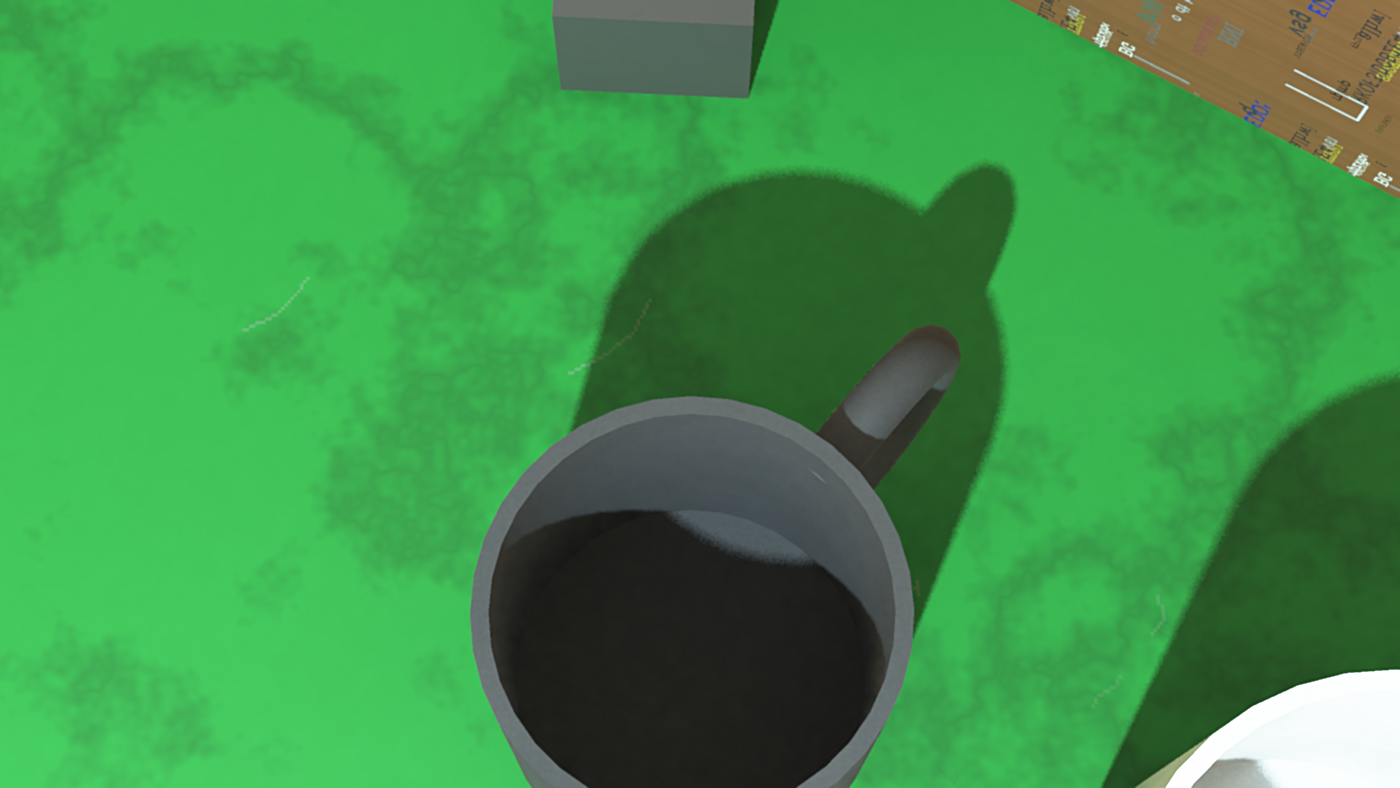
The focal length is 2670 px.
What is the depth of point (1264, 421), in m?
0.52
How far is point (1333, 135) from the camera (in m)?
0.52
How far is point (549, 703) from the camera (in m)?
0.50
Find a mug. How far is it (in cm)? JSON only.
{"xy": [707, 590], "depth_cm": 50.9}
